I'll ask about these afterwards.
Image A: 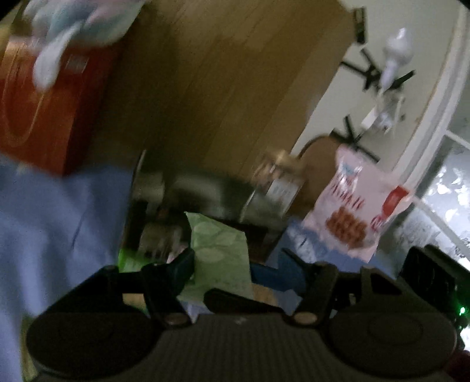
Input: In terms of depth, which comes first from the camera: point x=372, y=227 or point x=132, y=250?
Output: point x=132, y=250
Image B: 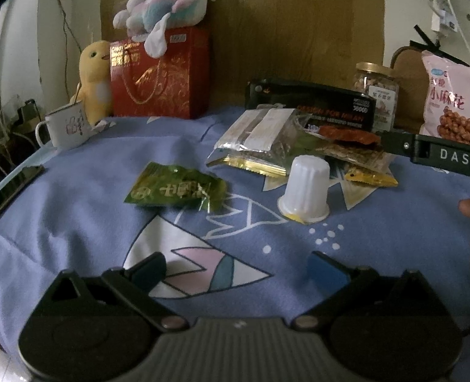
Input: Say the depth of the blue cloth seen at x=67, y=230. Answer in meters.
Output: 0.167
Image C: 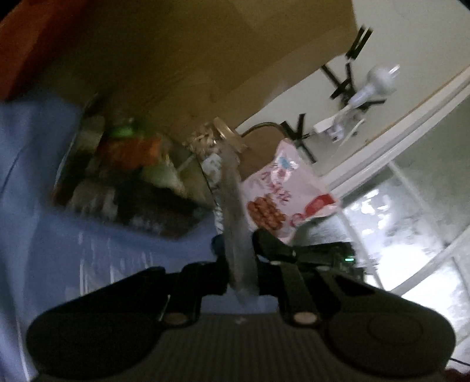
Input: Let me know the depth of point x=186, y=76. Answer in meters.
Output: 0.346
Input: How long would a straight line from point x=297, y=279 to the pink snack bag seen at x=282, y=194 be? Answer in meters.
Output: 0.471
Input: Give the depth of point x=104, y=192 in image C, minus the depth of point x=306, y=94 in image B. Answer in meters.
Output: -0.088
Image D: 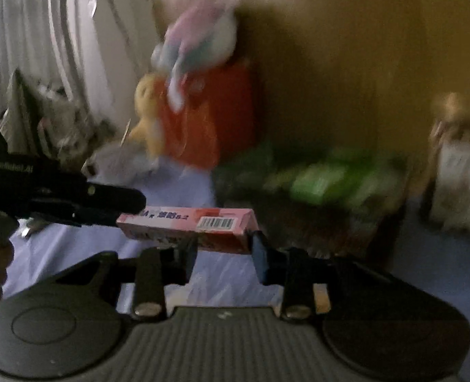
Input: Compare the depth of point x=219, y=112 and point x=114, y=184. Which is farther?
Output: point x=114, y=184
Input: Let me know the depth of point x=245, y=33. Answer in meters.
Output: 0.430
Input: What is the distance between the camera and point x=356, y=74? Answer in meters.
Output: 0.325
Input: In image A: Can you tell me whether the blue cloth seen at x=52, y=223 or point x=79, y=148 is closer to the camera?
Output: blue cloth seen at x=52, y=223
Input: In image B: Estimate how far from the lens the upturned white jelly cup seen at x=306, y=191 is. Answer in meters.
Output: 0.169
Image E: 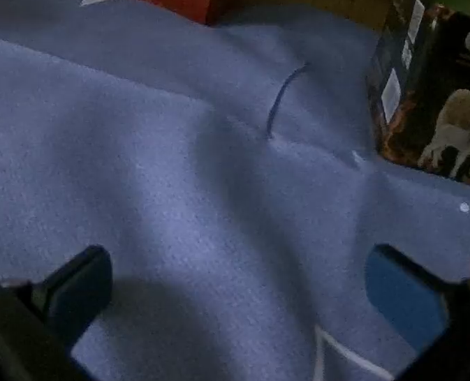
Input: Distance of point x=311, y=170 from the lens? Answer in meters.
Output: 0.233
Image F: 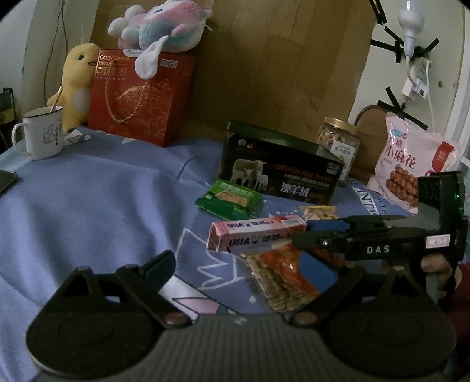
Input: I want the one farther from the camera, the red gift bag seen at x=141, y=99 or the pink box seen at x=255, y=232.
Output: red gift bag
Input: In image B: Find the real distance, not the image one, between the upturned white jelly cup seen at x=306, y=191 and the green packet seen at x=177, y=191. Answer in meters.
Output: 0.108
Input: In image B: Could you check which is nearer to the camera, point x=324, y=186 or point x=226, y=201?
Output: point x=324, y=186
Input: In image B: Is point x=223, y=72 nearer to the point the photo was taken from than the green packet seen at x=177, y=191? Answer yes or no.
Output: no
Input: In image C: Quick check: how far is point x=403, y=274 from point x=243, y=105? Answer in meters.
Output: 0.686
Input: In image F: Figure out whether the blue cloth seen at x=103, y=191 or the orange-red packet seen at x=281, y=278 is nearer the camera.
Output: orange-red packet
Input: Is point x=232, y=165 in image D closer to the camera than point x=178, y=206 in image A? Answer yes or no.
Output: no
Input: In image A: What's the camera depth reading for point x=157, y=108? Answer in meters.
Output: 0.365
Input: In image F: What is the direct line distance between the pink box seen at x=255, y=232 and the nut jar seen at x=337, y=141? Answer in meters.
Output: 0.344
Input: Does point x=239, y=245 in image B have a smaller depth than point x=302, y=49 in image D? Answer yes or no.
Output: yes
